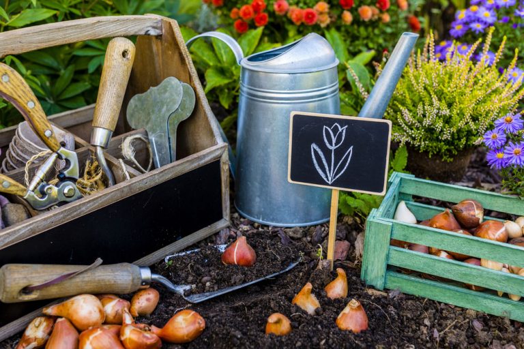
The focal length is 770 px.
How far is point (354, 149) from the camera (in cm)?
100.1
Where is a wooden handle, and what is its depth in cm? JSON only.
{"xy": [113, 82], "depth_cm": 104.4}
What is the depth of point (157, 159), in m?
1.145
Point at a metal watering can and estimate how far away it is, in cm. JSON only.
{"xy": [270, 121], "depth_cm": 113.1}
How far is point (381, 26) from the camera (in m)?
1.584
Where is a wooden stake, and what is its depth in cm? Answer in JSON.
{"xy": [332, 226], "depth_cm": 103.7}
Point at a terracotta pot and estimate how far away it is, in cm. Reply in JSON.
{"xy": [438, 165], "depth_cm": 126.9}
